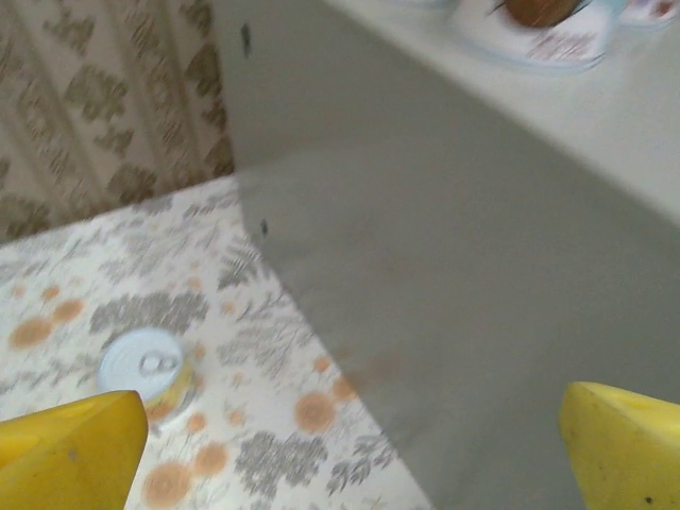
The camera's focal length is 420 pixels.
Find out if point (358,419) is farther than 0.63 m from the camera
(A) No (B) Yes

A

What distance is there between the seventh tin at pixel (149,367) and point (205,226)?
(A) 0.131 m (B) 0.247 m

B

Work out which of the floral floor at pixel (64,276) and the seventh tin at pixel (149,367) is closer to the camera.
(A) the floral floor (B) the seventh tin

B

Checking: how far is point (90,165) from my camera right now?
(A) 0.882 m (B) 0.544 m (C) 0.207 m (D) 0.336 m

B

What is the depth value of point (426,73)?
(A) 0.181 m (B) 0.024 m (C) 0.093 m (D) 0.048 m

A

